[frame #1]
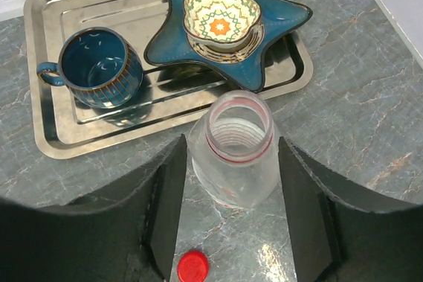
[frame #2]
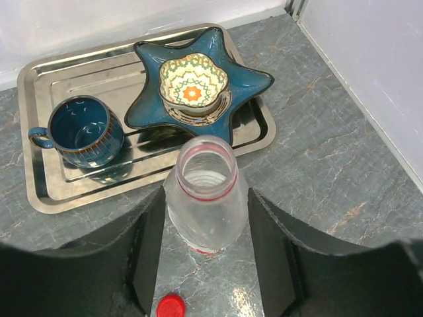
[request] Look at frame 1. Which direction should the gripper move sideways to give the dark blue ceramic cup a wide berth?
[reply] Right
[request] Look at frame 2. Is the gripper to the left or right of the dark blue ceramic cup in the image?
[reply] Right
